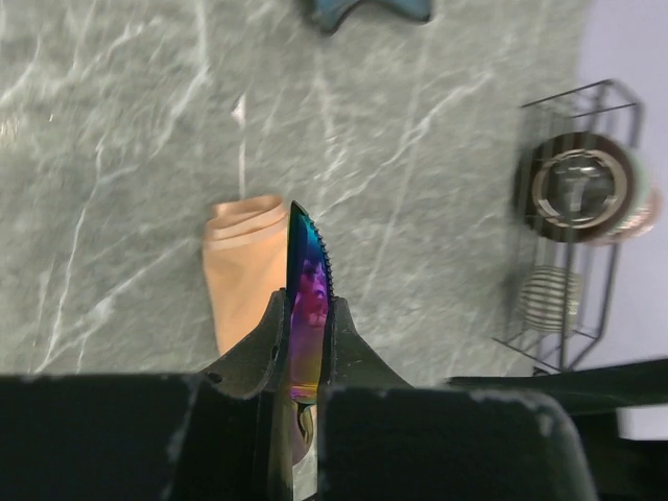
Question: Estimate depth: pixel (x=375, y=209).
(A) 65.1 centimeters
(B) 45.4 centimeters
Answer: B

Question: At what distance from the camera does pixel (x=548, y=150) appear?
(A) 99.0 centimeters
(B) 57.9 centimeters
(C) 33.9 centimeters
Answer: B

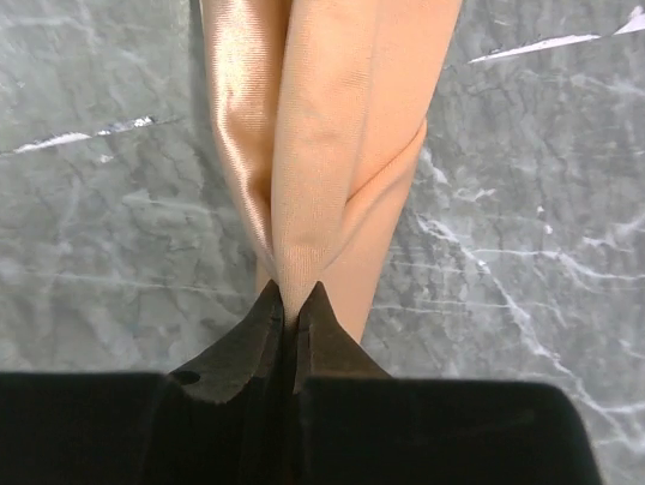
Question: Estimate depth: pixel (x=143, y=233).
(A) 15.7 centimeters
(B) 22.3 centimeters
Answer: A

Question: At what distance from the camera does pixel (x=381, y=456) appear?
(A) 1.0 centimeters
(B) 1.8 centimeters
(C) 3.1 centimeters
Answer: C

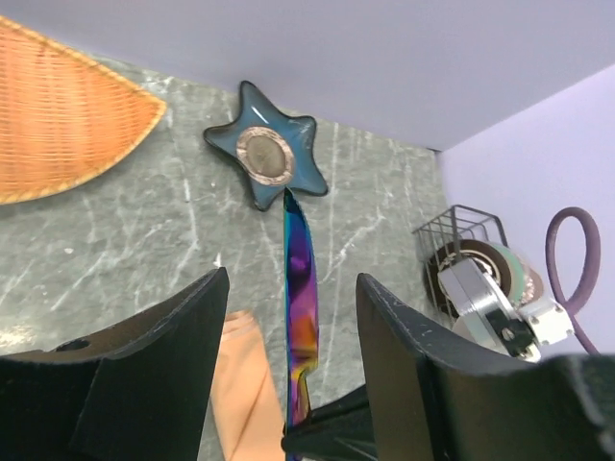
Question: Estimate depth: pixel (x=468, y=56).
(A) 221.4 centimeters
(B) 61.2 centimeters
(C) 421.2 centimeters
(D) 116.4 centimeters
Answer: B

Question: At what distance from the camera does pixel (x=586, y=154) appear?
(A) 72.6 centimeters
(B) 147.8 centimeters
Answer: A

